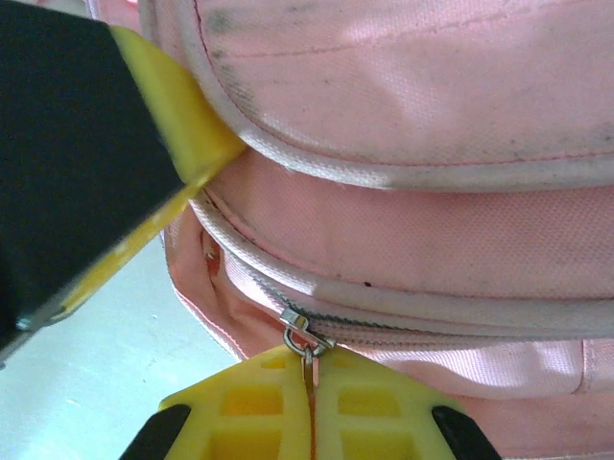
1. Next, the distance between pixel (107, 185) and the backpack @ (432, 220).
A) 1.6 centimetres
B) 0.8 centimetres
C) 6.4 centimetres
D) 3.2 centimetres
C) 6.4 centimetres
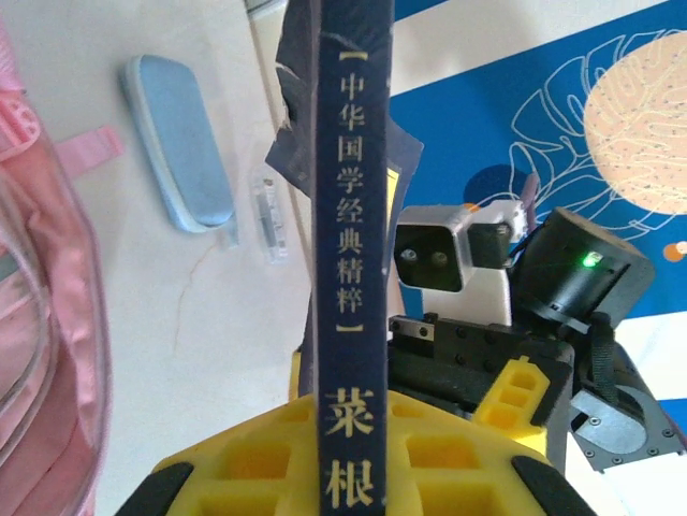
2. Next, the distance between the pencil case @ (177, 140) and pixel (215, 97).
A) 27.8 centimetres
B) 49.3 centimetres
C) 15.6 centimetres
C) 15.6 centimetres
